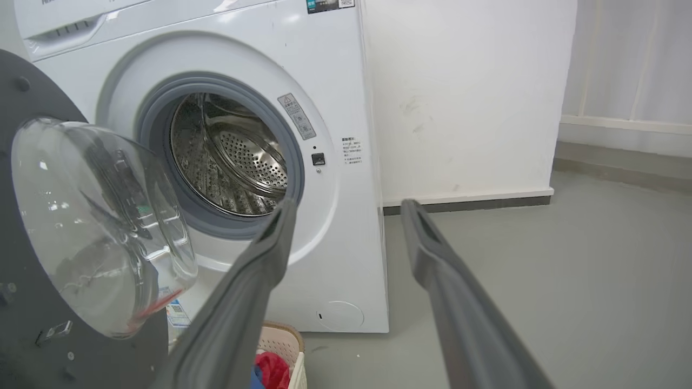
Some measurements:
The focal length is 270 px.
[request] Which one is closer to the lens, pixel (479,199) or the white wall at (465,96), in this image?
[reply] That would be the white wall at (465,96).
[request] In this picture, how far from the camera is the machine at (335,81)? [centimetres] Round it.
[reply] Roughly 40cm from the viewpoint.
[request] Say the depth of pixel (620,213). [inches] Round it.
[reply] It's about 37in away.
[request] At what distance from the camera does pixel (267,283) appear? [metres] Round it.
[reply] It's roughly 0.08m from the lens.
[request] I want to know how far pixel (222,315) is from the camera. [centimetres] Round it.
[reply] That's 7cm.
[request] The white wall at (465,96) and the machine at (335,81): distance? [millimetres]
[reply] Close to 714mm.
